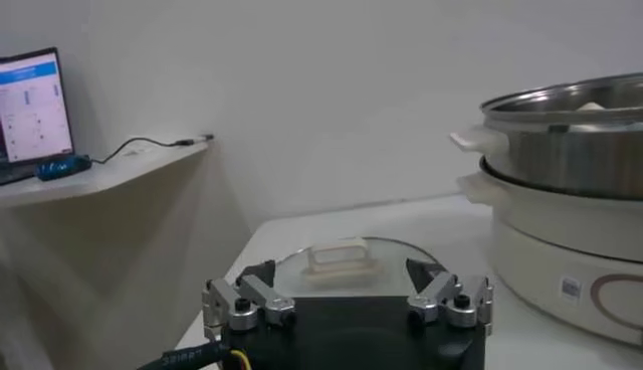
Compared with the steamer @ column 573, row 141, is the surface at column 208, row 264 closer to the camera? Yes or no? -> No
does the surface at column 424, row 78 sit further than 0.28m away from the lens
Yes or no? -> Yes
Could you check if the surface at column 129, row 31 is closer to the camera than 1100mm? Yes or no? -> Yes
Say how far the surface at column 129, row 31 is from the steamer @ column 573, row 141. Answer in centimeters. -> My estimate is 82.8cm.
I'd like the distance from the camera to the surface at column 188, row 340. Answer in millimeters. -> Depth: 427mm.
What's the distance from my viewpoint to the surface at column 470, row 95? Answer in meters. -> 0.670m or so.
